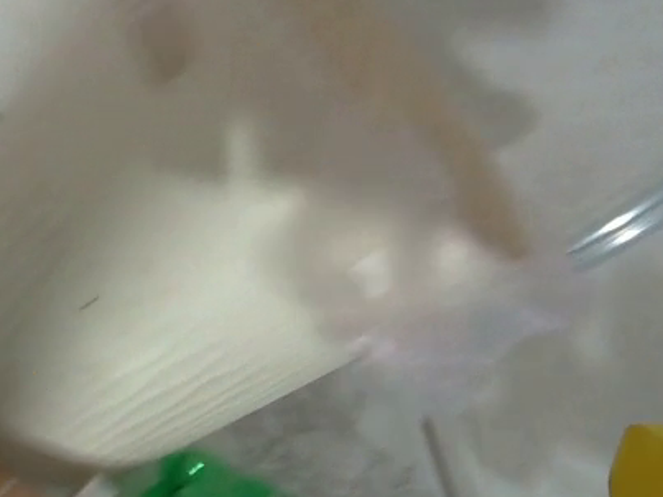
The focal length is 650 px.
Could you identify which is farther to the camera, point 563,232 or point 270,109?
point 563,232

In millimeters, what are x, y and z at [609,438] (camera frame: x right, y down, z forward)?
(314, 216, 750)

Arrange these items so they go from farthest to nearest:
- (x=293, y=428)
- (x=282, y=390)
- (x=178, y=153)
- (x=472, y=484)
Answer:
(x=472, y=484) > (x=293, y=428) > (x=282, y=390) > (x=178, y=153)

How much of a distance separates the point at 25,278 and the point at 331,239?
15.7cm

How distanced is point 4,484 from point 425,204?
0.25 m

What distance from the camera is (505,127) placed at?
668 mm

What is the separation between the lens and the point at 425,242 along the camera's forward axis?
0.818ft

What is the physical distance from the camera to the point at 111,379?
30.4 centimetres

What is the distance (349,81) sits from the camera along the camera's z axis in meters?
0.22

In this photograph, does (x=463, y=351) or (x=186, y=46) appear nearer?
(x=186, y=46)

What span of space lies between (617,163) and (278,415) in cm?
47.3

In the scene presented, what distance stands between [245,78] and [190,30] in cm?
2.7

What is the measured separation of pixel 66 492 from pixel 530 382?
63.0cm

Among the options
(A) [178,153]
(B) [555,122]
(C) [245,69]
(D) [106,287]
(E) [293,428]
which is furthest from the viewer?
(B) [555,122]

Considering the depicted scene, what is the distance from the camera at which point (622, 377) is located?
76.9 cm

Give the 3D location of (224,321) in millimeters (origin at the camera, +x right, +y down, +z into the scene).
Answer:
(-48, 32, 282)

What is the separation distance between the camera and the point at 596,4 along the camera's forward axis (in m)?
0.58

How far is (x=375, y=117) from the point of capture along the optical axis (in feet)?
0.75

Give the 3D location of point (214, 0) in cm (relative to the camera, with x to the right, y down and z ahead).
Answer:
(-4.1, -8.6, 22.1)

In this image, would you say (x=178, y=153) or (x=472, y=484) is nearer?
(x=178, y=153)

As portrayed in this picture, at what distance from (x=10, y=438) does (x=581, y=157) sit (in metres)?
0.63

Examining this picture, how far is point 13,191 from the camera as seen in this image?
0.954 ft

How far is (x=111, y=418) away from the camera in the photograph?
1.066 ft
